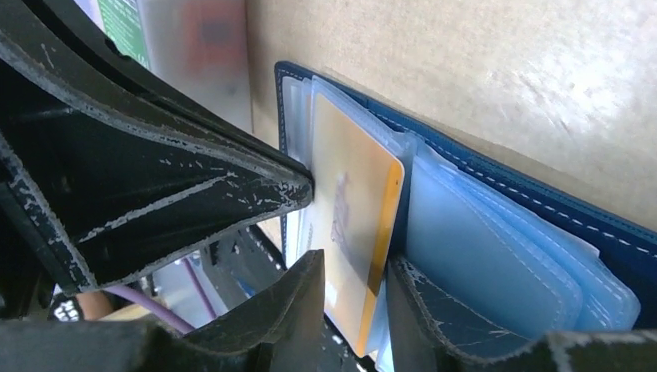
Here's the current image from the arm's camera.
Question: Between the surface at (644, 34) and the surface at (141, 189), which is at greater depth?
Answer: The surface at (141, 189).

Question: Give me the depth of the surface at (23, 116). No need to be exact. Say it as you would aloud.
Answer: Eleven centimetres.

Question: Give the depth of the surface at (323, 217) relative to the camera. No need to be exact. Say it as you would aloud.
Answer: Seventeen centimetres.

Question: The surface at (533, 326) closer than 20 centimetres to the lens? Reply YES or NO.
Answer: YES.

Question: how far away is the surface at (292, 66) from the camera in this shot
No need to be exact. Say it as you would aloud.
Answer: Seventeen centimetres.

